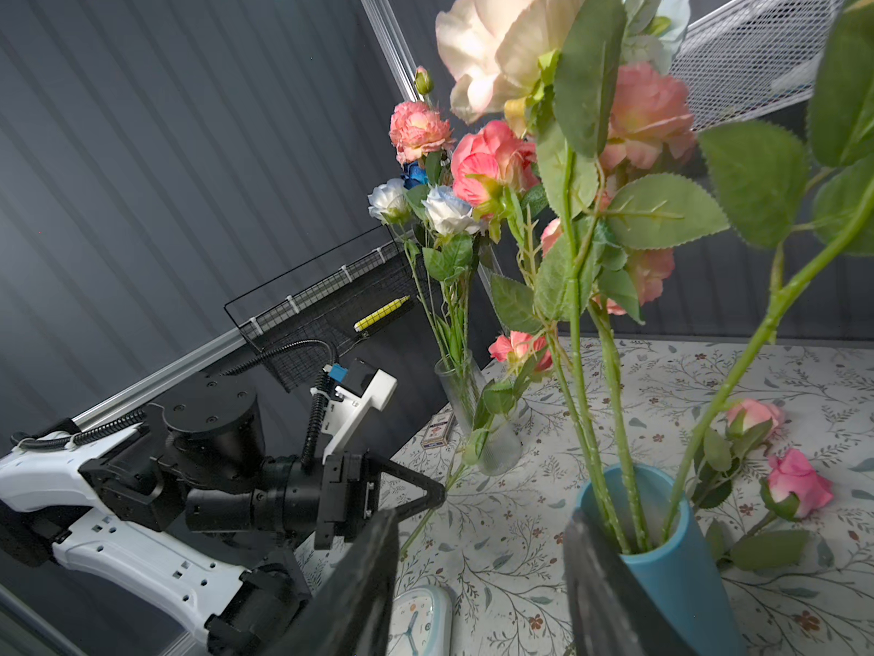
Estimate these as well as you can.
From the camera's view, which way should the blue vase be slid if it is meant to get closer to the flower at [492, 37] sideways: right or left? Left.
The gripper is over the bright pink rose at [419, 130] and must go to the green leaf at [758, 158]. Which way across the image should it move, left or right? Right.
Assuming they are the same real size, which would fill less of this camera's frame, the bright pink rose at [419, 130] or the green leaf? The bright pink rose.
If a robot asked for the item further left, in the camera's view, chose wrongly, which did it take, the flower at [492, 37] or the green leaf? The green leaf.
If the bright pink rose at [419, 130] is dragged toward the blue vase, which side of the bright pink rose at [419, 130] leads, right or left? Right.
